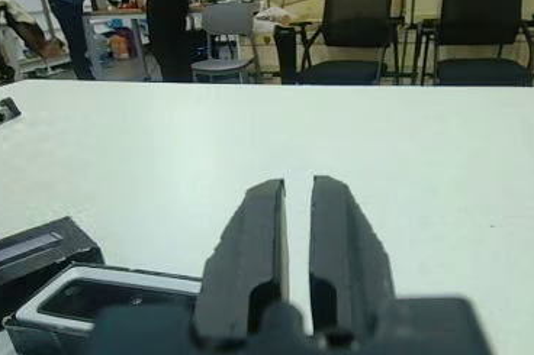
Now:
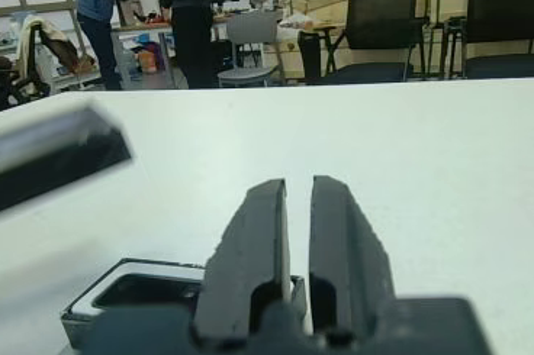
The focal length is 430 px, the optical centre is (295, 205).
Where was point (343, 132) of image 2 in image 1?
[308, 134]
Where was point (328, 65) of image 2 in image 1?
[304, 61]
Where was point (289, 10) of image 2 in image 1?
[266, 3]
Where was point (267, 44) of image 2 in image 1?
[243, 36]
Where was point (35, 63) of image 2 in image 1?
[0, 45]
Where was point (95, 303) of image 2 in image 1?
[40, 309]
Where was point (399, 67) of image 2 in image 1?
[374, 66]
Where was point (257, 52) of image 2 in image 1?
[233, 43]
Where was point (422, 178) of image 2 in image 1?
[380, 185]
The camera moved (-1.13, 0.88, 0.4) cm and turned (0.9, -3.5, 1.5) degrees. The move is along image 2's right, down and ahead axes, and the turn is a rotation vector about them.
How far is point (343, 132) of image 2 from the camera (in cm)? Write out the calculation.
Same point in image 1: (308, 134)
Lens distortion: small
Corrected for the turn = (308, 134) rotated by (-0.9, 3.5, -1.5) degrees = (333, 140)
Parallax in x = 333 - 343 = -10 px
Pixels from centre = 333 - 295 = 38 px
Depth = (focal length * move right - pixels from centre * move ahead) / parallax = (430 * (-1.13) - 38 * 0.4) / (-10) = (-485.9 - 15.2) / (-10) = -501.1 / (-10) = 50.1 cm
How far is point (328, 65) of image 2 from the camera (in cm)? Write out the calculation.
Same point in image 1: (304, 61)
Lens distortion: small
Corrected for the turn = (304, 61) rotated by (-0.9, 3.5, -1.5) degrees = (327, 68)
Parallax in y = 68 - 65 = 3 px, too small to triangulate
Depth ≈ 257.7 cm
